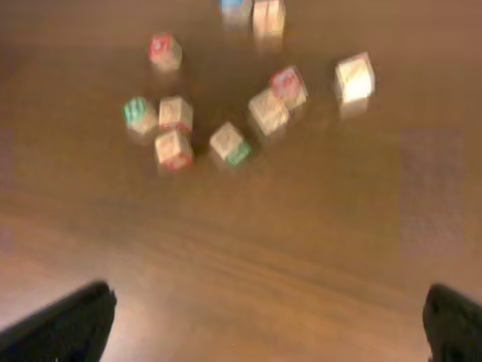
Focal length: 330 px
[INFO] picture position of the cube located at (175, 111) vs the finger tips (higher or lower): higher
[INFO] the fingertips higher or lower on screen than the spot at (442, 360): higher
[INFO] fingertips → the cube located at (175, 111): 338 millimetres
